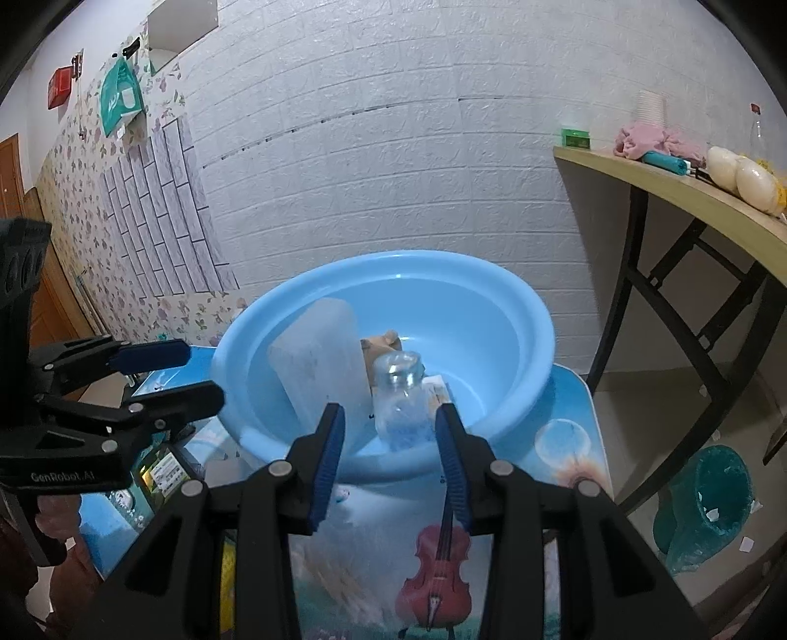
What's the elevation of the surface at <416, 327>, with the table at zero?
Its height is 25mm.

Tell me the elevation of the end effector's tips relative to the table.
The drop is 105mm.

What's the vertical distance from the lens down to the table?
The camera is at 209mm.

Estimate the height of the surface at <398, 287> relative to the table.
Its height is 62mm.

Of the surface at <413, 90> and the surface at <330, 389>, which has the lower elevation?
The surface at <330, 389> is lower.

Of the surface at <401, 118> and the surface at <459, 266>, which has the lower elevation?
The surface at <459, 266> is lower.

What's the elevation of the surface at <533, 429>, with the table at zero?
It's 0mm up.

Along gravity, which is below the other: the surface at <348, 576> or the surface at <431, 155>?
The surface at <348, 576> is lower.

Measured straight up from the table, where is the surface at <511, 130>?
It's 230mm up.

